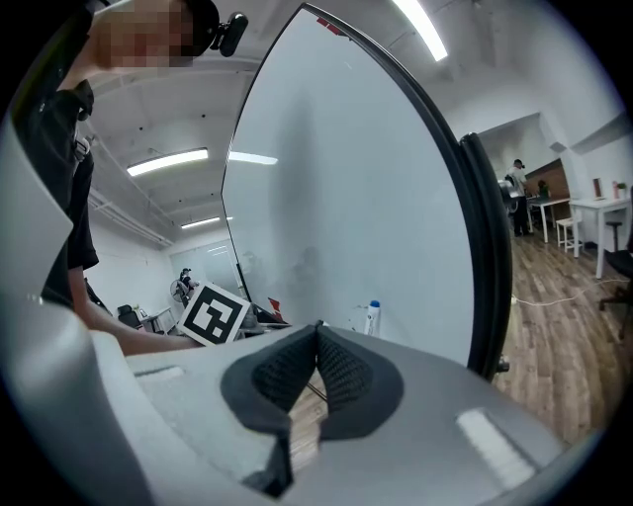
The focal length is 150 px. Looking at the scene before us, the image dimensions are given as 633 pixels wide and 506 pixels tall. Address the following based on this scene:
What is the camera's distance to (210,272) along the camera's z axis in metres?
4.237

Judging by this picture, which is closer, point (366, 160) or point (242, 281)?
point (366, 160)

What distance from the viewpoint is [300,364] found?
0.080 meters

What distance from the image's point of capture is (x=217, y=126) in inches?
74.17

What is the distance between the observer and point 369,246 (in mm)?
205

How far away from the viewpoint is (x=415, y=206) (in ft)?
0.475

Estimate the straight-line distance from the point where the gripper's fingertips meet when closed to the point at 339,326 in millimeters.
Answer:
229

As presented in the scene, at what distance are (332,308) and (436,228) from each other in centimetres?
24.3

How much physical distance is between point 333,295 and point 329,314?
2.39 inches

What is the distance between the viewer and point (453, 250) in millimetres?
125

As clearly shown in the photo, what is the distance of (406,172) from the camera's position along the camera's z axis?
0.141 metres

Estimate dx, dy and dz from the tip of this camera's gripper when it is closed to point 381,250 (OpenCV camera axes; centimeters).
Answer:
(9.2, -5.5, 8.5)

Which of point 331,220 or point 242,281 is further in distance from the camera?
point 242,281

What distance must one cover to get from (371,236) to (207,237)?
5513mm

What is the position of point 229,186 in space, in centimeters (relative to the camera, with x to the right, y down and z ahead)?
(-50.0, -37.5, 73.7)

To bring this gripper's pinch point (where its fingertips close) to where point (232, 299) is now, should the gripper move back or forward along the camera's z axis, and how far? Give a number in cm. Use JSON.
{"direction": "forward", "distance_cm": 4.5}

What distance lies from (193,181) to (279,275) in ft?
14.625

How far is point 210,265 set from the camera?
425.0 cm

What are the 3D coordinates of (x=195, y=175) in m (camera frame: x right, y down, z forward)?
(-3.045, -1.910, 2.846)

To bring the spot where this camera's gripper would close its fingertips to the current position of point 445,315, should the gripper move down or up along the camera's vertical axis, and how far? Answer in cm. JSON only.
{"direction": "down", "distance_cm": 2.4}

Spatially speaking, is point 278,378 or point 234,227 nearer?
point 278,378

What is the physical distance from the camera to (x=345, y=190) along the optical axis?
20.9 centimetres

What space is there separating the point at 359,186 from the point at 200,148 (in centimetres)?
259.3

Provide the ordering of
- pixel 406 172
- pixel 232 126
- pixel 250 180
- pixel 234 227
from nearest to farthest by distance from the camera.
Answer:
pixel 406 172 < pixel 250 180 < pixel 234 227 < pixel 232 126

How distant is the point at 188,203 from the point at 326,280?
17.955 ft

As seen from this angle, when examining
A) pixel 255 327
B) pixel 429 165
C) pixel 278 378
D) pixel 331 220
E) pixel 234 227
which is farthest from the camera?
pixel 234 227

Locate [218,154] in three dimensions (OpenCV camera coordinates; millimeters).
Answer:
(-2187, -2140, 2564)
